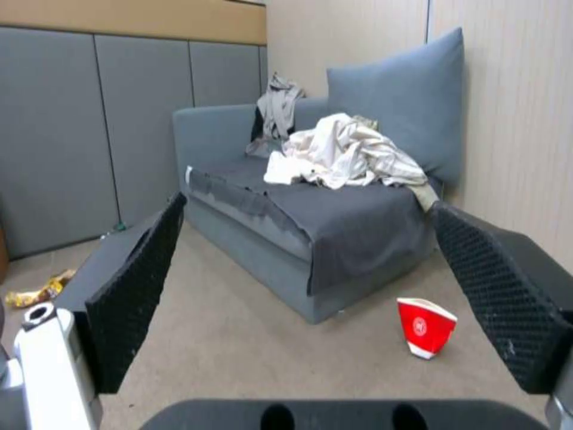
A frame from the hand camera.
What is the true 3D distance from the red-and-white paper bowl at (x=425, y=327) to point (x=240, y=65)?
178.0 cm.
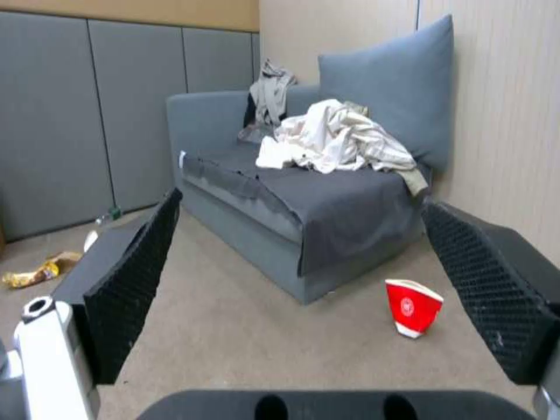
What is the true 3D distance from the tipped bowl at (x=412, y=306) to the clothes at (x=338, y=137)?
58.6 cm.
